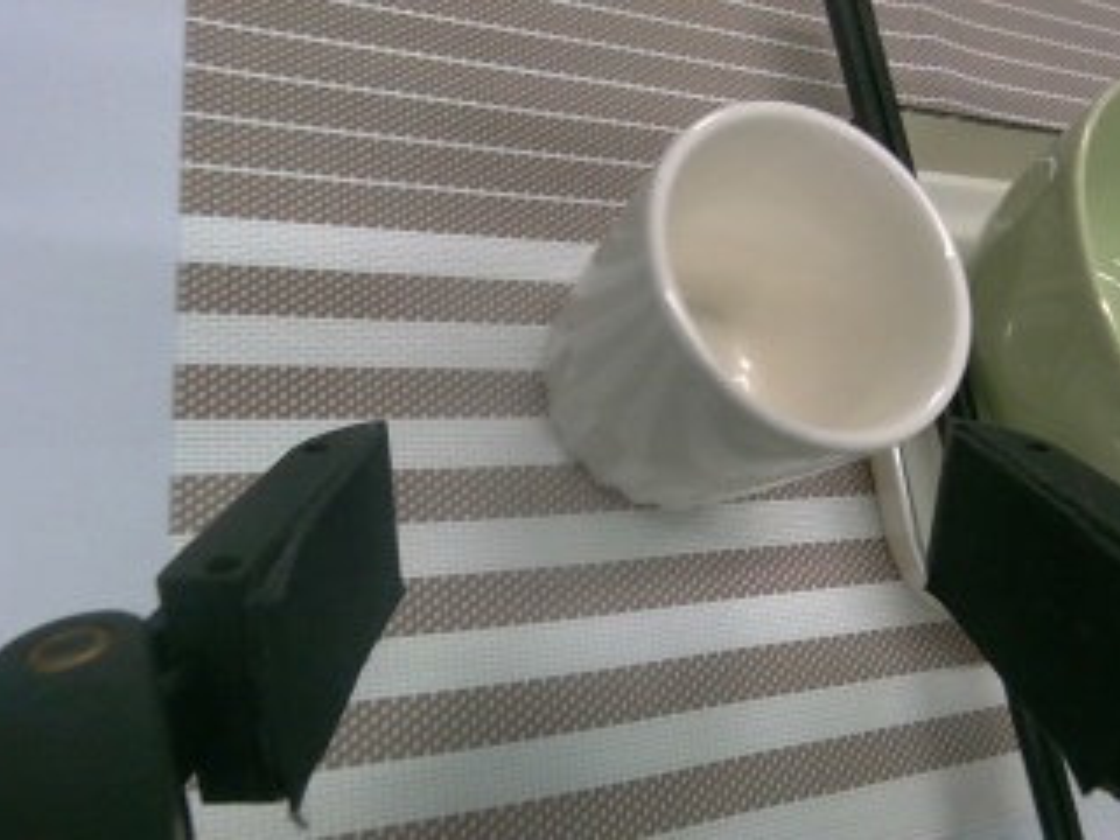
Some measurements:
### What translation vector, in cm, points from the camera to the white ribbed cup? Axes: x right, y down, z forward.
3.9, -2.8, 17.5

